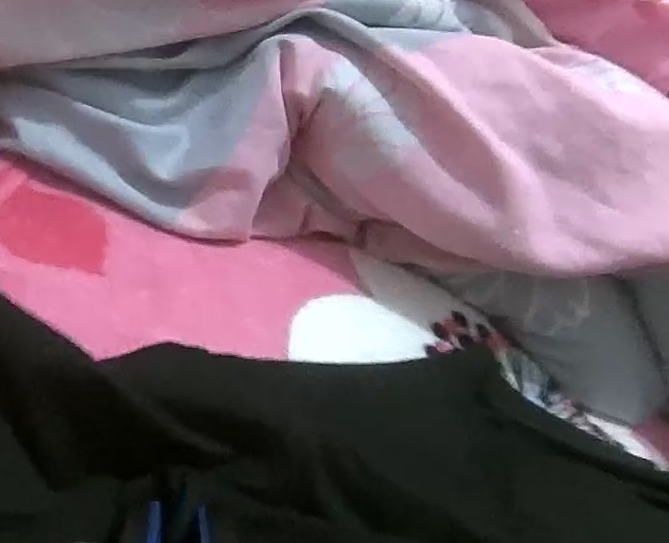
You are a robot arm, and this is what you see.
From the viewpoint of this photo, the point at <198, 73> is 27.0cm away.
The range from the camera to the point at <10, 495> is 13.3cm.
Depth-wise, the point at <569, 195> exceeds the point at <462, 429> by 5.5cm.
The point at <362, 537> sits 17.4cm from the camera.
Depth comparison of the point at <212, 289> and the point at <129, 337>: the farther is the point at <212, 289>.
